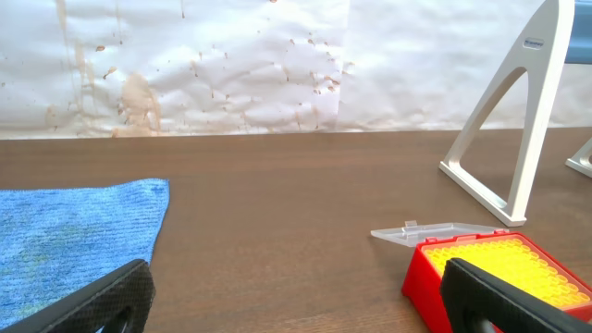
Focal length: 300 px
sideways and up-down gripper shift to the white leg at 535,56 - 0.277 metres to the right, then 0.033 metres up
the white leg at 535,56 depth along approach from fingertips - 0.333 metres
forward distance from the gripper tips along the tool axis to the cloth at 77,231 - 0.182 metres
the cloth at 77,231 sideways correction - 0.254 metres to the left
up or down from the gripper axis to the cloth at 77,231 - down
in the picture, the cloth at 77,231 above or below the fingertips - above
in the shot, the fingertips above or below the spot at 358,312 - above
